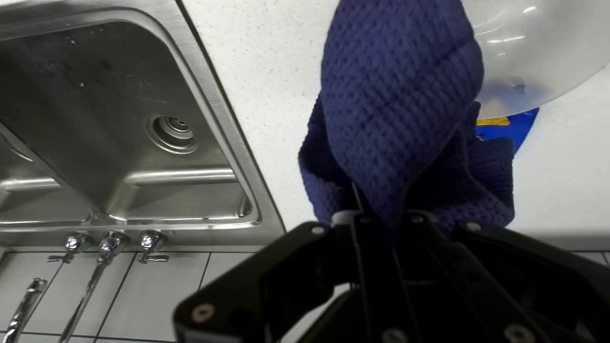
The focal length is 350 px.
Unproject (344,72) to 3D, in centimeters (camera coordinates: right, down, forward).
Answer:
(1.2, -3.4, 11.8)

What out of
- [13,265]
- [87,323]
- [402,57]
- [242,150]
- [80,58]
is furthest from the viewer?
[13,265]

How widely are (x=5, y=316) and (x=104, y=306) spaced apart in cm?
26.4

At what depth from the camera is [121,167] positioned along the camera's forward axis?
0.825 metres

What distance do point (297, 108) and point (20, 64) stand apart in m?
0.498

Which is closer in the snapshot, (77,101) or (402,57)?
(402,57)

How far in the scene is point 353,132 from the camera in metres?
0.120

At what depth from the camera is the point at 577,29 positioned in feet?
1.058

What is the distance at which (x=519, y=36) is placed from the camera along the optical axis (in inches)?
13.79

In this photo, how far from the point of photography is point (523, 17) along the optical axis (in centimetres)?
34.1

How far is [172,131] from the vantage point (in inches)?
29.43

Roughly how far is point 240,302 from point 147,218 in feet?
2.576

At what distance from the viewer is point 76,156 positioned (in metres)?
0.723

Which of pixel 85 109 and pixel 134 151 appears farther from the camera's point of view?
pixel 134 151

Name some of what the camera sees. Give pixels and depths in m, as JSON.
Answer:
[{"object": "blue packet", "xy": [505, 124], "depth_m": 0.416}, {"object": "frosted bowl", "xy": [548, 47], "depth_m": 0.342}, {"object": "double steel sink", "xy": [210, 95], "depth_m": 0.485}]

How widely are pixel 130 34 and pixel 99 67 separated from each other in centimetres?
13.6

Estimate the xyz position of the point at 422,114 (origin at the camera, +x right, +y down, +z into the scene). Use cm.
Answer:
(3.7, -1.9, 11.2)

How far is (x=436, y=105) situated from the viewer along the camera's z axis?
0.112 metres
